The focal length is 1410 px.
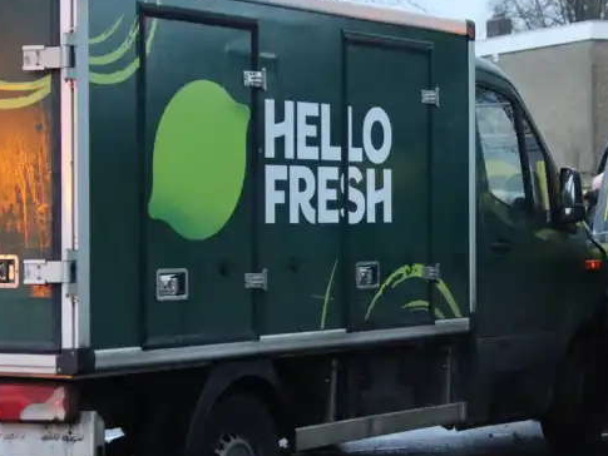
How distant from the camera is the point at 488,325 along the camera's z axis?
26.6 feet

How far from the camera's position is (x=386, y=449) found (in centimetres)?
956

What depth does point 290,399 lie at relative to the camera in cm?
699

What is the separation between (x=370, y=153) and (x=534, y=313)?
182cm

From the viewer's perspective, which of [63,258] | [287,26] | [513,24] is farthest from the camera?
[513,24]

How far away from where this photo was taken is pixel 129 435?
20.9ft

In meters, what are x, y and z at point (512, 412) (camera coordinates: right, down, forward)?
(1.23, 1.10, 8.34)

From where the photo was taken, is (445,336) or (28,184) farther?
(445,336)

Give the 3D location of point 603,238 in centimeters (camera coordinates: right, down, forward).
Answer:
(197, 7, 919)

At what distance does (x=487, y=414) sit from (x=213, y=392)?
2316 millimetres

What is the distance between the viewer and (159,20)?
20.0 feet

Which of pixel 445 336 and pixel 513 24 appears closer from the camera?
pixel 445 336

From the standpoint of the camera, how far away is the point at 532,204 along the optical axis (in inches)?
338

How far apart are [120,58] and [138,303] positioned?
3.34 ft

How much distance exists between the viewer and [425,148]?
7.66 meters

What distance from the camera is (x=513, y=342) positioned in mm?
8300

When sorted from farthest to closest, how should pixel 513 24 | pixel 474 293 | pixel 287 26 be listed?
pixel 513 24
pixel 474 293
pixel 287 26

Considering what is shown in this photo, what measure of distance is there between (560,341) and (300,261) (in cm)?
249

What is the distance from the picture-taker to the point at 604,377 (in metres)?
9.08

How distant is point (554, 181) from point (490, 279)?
1.06m

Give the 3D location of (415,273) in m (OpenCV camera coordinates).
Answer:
(0.60, 0.25, 7.56)

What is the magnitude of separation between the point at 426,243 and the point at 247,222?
4.81 ft

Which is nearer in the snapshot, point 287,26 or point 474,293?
point 287,26
